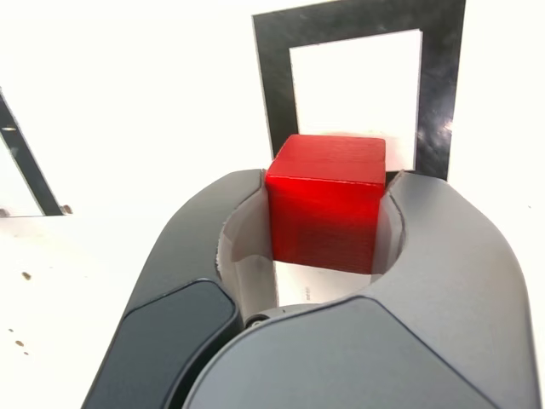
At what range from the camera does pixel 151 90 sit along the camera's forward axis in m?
0.19

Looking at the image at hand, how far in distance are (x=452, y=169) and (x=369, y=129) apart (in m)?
0.05

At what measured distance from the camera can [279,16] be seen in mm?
161

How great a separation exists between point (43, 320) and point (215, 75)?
0.31m

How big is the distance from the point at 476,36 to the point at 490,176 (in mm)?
72

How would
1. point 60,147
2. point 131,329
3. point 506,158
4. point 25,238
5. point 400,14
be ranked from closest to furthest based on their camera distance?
1. point 131,329
2. point 400,14
3. point 506,158
4. point 60,147
5. point 25,238

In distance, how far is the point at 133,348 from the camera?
0.06 meters

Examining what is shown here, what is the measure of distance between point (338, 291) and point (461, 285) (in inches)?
6.99

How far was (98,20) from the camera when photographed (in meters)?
0.18

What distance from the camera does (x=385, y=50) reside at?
0.16 metres

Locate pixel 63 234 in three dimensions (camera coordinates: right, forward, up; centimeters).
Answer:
(-16.6, 26.4, -2.4)

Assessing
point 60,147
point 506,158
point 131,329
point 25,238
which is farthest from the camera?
point 25,238

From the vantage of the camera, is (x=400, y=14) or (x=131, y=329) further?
(x=400, y=14)

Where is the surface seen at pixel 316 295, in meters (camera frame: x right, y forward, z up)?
(0.033, 0.241, -0.065)

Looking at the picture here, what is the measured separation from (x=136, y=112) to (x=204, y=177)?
5.6cm

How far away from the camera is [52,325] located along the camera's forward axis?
33.2cm

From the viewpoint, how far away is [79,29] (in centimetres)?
18.3

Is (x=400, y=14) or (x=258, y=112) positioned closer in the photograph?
(x=400, y=14)

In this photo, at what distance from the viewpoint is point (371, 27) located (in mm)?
155

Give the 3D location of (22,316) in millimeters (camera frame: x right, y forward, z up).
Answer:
(-251, 334, -113)

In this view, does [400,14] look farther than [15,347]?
No

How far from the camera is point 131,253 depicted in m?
0.26

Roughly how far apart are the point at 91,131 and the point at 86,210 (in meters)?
0.07
